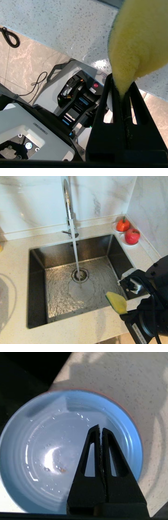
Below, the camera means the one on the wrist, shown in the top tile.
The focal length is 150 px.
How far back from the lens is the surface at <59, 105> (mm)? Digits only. 1084
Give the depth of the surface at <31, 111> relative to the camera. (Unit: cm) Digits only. 40.5
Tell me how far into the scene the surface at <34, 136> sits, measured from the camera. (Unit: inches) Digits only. 13.3
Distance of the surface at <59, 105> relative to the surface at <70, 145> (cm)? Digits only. 71.1
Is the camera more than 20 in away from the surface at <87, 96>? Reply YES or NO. YES
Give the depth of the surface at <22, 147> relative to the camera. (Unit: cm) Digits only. 39.4
